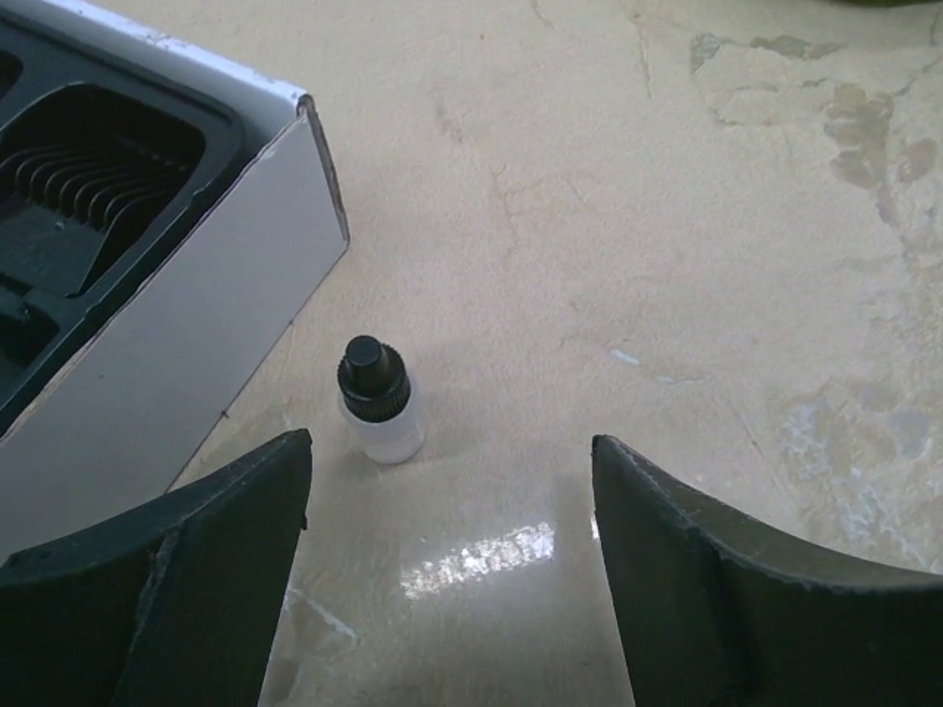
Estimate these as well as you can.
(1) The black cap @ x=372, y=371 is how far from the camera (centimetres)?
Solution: ~12.3 centimetres
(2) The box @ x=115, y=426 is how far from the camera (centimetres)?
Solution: ~13.1 centimetres
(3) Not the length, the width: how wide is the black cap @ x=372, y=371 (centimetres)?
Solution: ~1.5 centimetres
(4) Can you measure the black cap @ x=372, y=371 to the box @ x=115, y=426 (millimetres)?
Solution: ~63 millimetres
